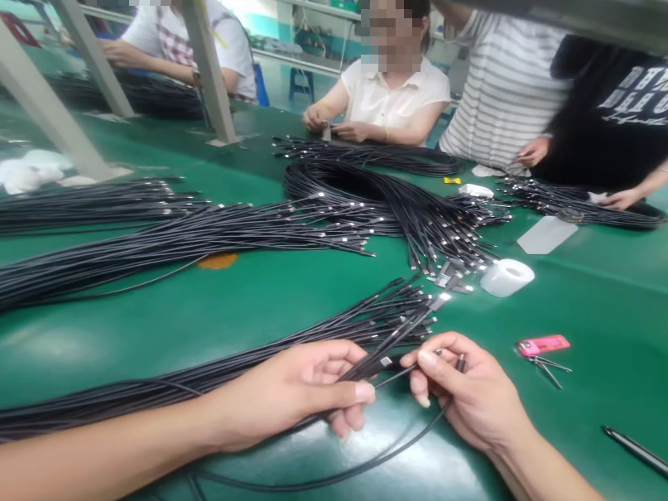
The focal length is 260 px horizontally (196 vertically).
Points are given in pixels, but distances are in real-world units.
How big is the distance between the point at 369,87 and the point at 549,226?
916 mm

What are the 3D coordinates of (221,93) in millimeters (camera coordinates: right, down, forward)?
(-233, -451, 654)

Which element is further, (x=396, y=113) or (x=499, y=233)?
(x=396, y=113)

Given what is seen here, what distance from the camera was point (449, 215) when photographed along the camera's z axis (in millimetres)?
491

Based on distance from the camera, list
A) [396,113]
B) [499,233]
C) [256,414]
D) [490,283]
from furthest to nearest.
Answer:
1. [396,113]
2. [499,233]
3. [490,283]
4. [256,414]

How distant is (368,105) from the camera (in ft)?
3.284

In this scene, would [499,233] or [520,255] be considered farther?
[499,233]

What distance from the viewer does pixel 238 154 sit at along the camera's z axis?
710 mm

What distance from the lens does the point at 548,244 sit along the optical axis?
18.12 inches

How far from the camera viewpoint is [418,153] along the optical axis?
89.5 centimetres

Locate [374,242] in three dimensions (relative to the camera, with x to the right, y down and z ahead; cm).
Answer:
(7.5, -1.9, 46.8)

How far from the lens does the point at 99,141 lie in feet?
2.193

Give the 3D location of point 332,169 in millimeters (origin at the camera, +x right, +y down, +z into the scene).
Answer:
(2, -238, 604)

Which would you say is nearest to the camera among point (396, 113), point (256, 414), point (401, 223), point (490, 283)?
point (256, 414)

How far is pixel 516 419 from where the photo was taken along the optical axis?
186 mm

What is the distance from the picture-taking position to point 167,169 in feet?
1.989

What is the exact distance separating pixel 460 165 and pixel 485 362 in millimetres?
857

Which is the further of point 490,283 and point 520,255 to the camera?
point 520,255

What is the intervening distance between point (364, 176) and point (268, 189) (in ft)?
0.677

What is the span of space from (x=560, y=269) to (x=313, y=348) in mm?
584

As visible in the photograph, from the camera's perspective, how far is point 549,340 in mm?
314

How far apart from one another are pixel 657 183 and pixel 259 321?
3.692ft

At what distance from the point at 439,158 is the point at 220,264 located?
2.619ft
